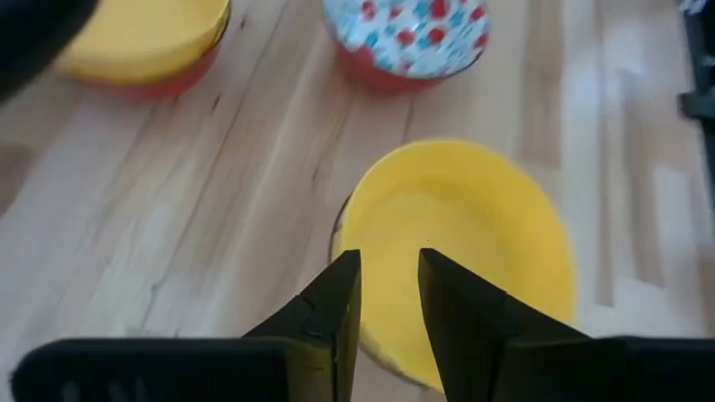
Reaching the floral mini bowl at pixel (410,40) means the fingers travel 3.1 cm to the right, 8.1 cm up and 22.9 cm forward.
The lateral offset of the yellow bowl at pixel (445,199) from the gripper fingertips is 4.1 cm to the right.
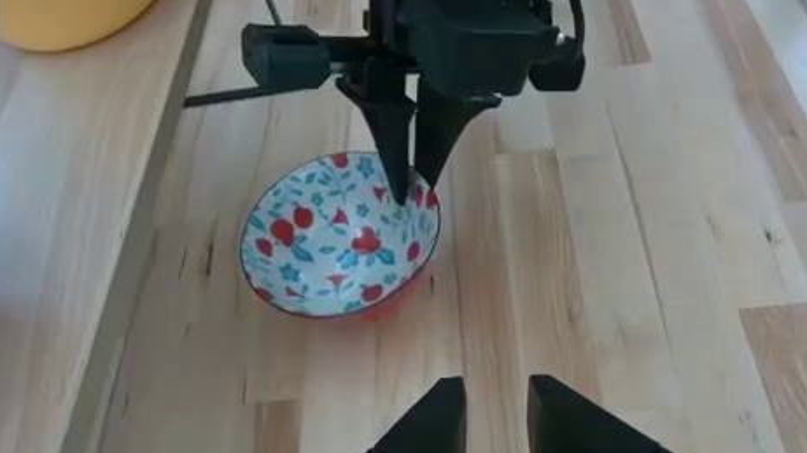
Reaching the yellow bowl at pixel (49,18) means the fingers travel 21.2 cm to the left, 9.6 cm up and 21.8 cm forward.
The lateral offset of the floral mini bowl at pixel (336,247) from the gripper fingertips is 8.6 cm to the left.
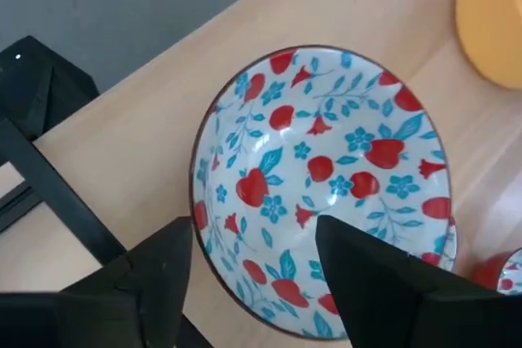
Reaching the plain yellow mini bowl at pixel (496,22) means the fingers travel 16.0 cm to the right, 8.1 cm up and 12.3 cm forward.
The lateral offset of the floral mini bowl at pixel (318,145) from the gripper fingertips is 3.7 cm to the right.
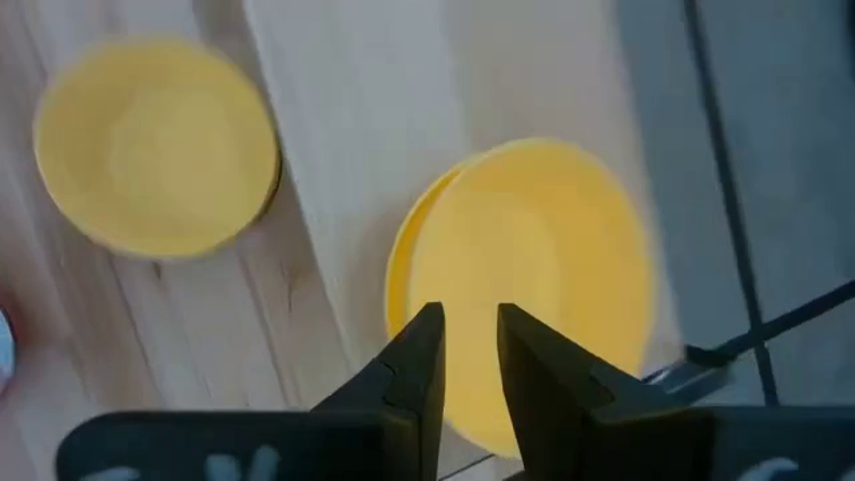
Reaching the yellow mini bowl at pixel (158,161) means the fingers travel 18.4 cm to the left, 0.8 cm up and 17.9 cm forward.
